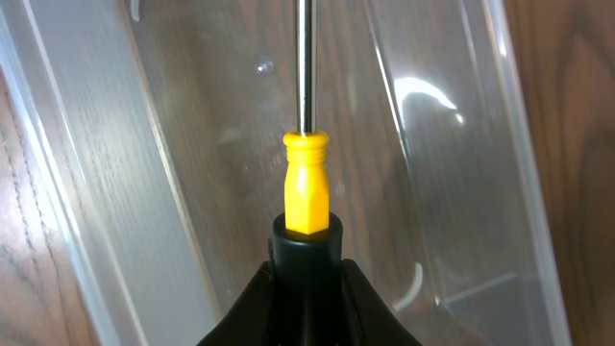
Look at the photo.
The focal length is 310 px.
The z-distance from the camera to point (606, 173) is 260mm.
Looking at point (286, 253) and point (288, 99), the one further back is point (288, 99).
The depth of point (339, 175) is 229mm.
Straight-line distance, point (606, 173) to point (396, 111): 193mm.
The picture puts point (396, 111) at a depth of 232mm.
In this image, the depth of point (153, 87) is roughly 208mm.
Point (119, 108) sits 206mm from the camera.
